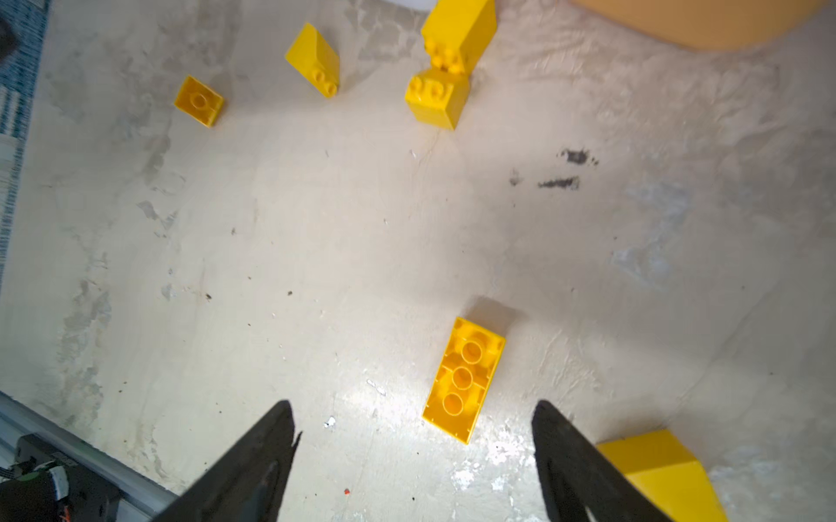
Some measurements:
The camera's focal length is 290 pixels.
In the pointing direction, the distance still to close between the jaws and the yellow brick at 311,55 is 20.4 cm.
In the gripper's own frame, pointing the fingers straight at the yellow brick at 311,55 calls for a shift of 7.4 cm to the left and 11.6 cm up.
